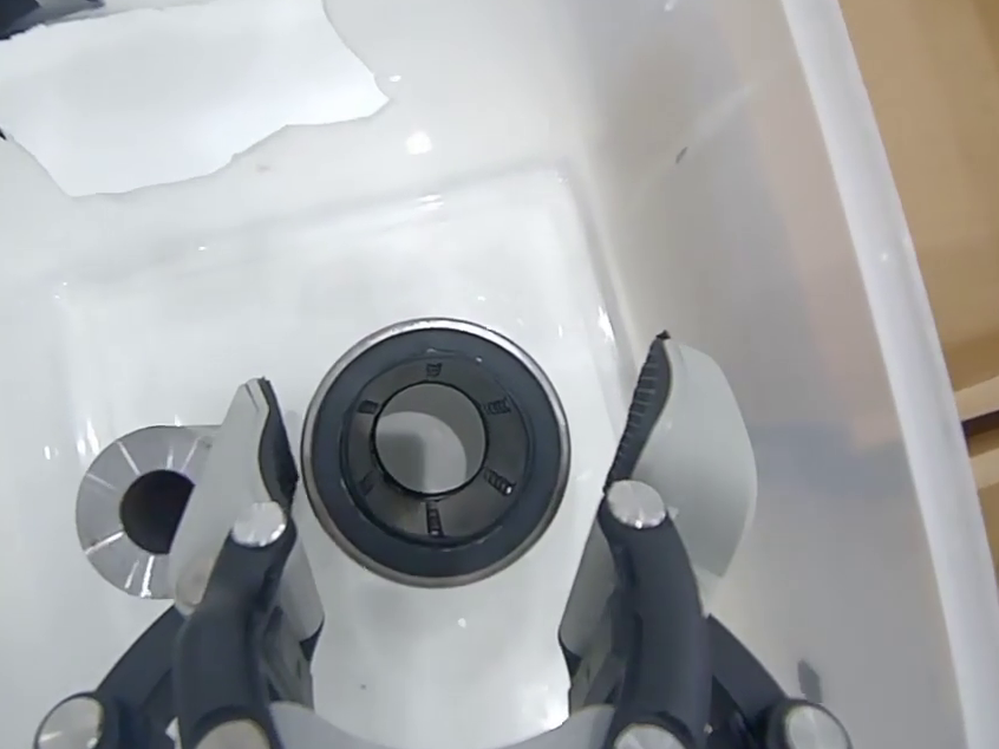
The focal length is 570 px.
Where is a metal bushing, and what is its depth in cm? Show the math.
Location: (137, 484)
Endpoints: (114, 585), (155, 427)
Span in the image = sqrt((155 - 114)^2 + (585 - 427)^2) = 163 px
Physical span ≈ 3.5 cm
Distance = focal length * physical span / span in the image = 570 * 3.5 / 163 = 12.2 cm
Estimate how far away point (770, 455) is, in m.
0.126
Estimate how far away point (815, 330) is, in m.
0.103
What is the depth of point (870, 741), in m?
0.110
